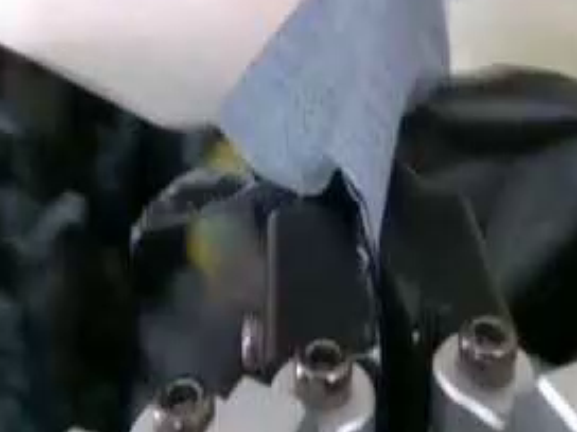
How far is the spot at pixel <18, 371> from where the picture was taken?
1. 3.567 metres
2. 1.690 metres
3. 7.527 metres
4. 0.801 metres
4. 0.801 metres
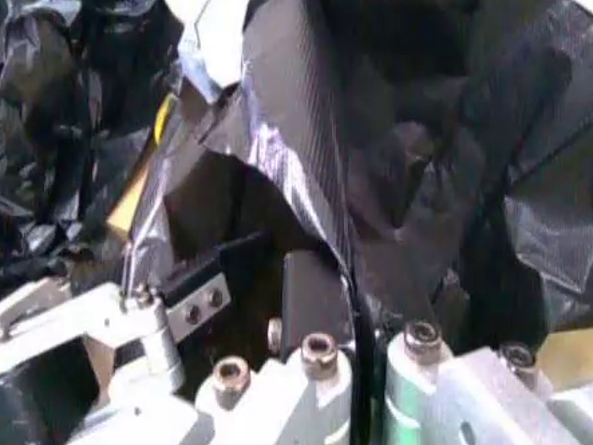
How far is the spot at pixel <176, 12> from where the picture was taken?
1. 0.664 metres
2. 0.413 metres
1. 0.664 metres
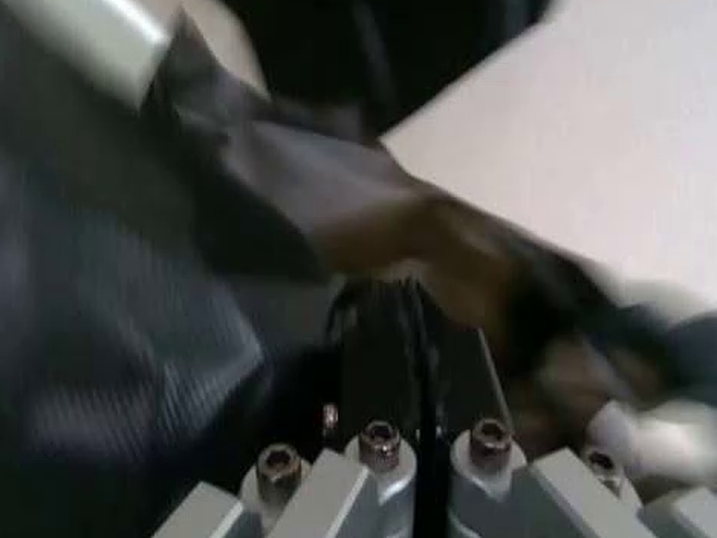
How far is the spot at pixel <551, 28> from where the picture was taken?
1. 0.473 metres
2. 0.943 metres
1. 0.473 metres
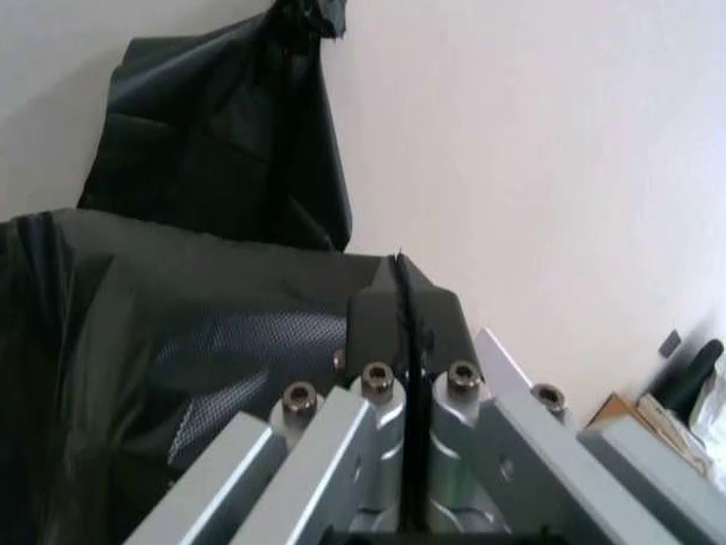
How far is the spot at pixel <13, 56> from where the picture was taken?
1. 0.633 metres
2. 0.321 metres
2. 0.321 metres
